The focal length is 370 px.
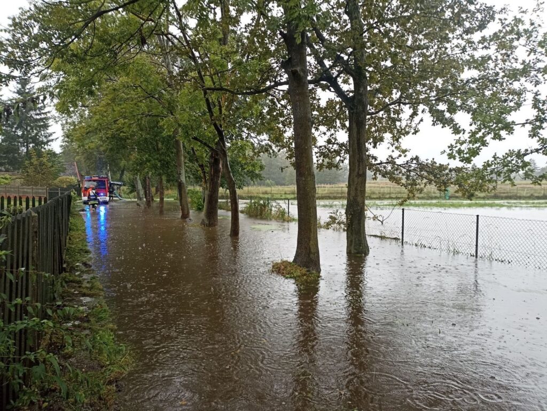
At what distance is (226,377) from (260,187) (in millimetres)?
64578

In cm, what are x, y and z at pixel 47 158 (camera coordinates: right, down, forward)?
(-2964, -617, 4888)

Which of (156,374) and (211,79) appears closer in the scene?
(156,374)

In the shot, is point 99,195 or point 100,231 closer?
point 100,231

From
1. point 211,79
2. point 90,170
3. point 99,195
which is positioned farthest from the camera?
point 90,170

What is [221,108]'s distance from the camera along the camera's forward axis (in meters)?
13.7

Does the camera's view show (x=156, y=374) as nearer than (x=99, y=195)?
Yes

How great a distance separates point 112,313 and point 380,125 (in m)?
10.7

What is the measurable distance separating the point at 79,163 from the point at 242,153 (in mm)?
68150

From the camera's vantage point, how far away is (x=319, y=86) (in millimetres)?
11648

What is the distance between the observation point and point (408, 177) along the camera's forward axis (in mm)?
12266

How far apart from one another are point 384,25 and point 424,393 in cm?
847

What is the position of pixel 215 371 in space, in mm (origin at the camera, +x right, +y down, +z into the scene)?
(-612, 1732, 3893)

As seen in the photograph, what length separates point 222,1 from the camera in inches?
316

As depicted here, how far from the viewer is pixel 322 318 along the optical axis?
5.61 meters

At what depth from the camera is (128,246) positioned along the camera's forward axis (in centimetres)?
1205

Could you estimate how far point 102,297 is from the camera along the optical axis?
6.46 metres

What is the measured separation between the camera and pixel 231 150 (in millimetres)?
15602

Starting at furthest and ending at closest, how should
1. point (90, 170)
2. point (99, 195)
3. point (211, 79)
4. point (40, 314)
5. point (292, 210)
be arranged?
point (90, 170)
point (99, 195)
point (292, 210)
point (211, 79)
point (40, 314)

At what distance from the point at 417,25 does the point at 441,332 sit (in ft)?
24.4

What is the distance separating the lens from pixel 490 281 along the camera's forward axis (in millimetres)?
7961

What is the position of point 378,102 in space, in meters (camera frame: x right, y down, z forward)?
(3.44, -3.38, 12.20)

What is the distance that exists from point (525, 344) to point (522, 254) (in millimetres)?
8436
